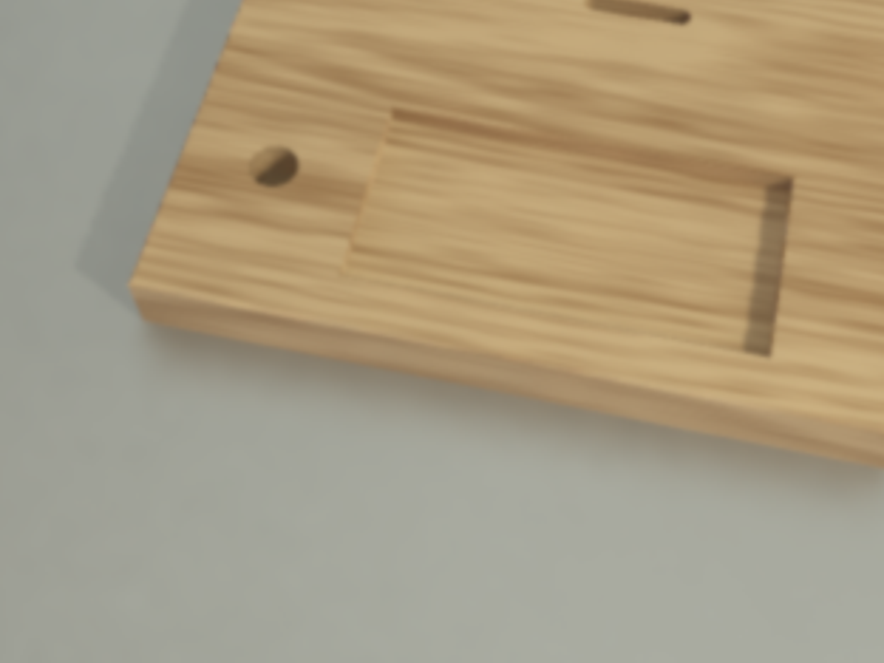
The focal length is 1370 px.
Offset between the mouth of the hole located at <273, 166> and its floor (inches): 0.3
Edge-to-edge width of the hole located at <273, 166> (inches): 0.4
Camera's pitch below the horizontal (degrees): 61
